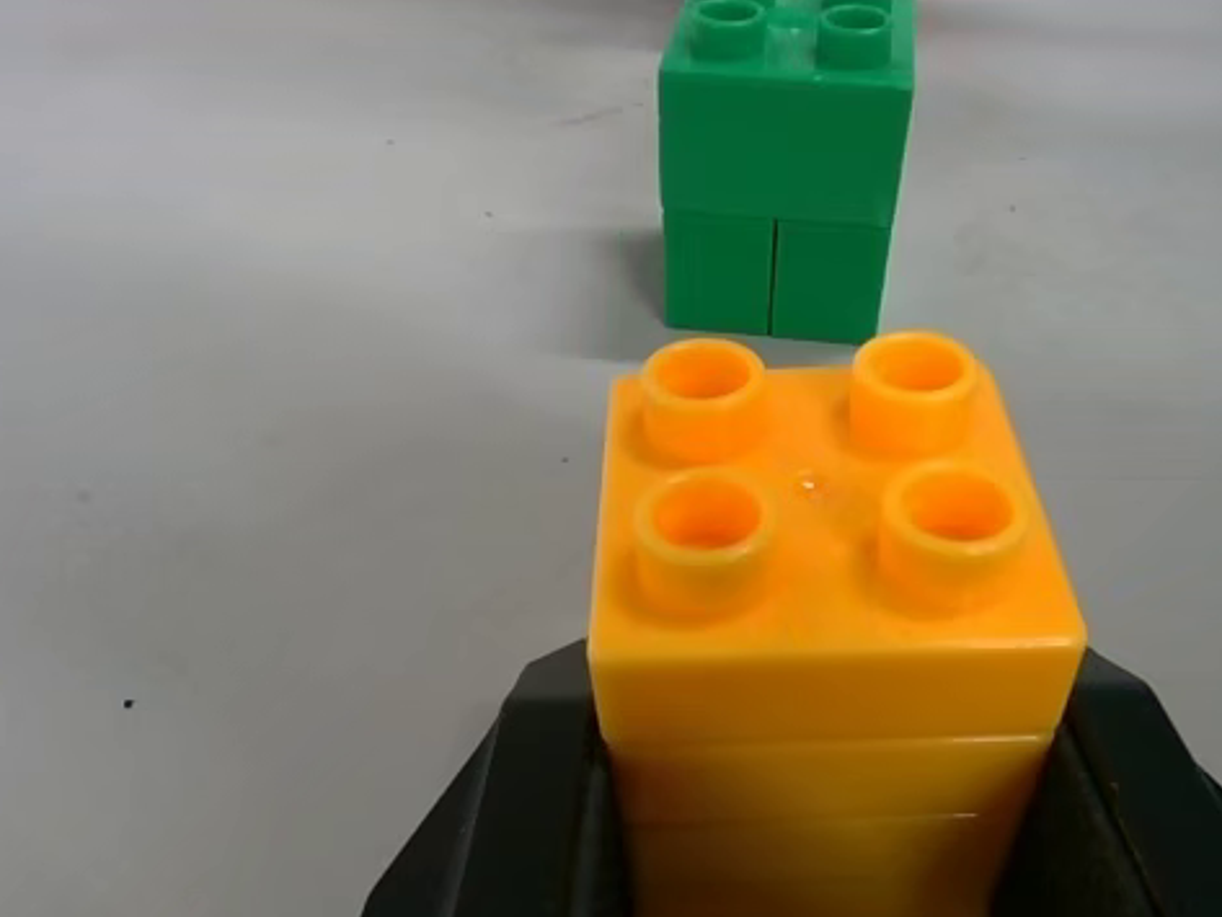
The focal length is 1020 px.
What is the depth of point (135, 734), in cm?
10.0
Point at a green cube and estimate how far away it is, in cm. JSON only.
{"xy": [784, 78], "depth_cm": 12.1}
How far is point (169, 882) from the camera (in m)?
0.09
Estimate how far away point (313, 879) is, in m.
0.09
